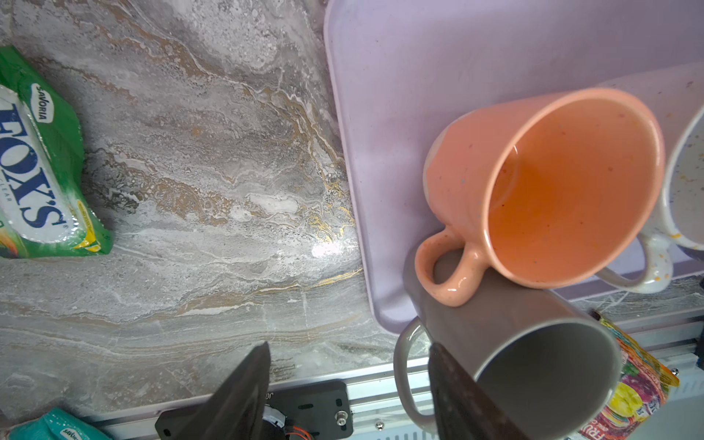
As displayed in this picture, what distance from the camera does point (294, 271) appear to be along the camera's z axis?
223 millimetres

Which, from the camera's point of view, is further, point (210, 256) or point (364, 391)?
point (364, 391)

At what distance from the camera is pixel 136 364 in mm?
239

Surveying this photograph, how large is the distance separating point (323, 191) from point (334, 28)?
107 mm

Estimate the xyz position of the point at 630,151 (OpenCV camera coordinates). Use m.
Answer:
(0.137, -0.029, 0.120)

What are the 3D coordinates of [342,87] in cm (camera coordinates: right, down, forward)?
(-0.5, -8.8, 17.9)

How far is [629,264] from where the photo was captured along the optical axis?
244 mm

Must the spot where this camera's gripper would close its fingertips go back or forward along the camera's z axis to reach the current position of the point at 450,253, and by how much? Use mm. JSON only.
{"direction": "forward", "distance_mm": 78}

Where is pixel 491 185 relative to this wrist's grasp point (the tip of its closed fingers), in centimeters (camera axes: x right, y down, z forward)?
(6.3, -6.3, 1.5)

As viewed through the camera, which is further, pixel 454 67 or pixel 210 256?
pixel 210 256

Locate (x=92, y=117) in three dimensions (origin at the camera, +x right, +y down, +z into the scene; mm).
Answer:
(-183, -66, 176)

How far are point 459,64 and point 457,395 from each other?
0.20m

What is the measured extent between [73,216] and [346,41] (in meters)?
0.23

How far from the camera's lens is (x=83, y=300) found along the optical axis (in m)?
0.22

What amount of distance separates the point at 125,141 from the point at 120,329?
16.3 cm

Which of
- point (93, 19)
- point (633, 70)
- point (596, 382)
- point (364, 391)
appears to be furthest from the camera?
point (364, 391)

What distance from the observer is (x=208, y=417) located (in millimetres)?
62

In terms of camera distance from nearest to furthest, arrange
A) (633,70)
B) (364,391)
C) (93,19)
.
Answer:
1. (93,19)
2. (633,70)
3. (364,391)

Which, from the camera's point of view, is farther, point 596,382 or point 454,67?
point 454,67

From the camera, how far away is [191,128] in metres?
0.18

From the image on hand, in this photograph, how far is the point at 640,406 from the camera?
0.851 feet

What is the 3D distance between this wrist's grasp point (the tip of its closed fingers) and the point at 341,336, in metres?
0.16

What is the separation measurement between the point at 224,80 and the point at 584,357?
0.27 meters

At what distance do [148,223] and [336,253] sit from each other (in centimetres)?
15.5

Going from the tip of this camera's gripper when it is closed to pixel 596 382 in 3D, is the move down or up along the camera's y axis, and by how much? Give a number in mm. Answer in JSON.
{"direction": "down", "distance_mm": 31}

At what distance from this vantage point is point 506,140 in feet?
0.35

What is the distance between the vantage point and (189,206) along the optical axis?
200 mm
